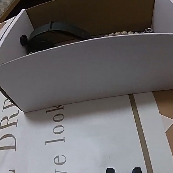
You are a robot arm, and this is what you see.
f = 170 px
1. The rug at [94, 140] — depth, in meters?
0.139
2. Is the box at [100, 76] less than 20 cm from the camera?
yep
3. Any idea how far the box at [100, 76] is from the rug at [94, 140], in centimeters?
5.6
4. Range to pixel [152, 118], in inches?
5.6
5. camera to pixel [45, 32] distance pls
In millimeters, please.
181
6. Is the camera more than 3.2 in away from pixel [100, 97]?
yep
